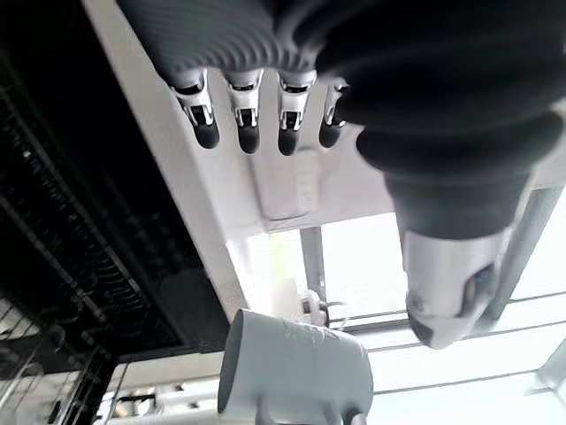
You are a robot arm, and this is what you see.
- Which lies at the greater depth: the spot at (x=109, y=13) or the spot at (x=463, y=241)?
- the spot at (x=109, y=13)
- Depth of the spot at (x=118, y=282) from the viewer?
- about 39.5 cm
- How far is the spot at (x=349, y=401) from where the picture was taken?
- about 21.3 cm
- Could you estimate how far the spot at (x=169, y=242) is from the camera?
- about 35.1 cm
- How far is the spot at (x=407, y=197) from me, looking through this camera?
- about 6.3 cm
- What depth would a depth sensor at the camera report for the spot at (x=344, y=339)?
- about 23.8 cm
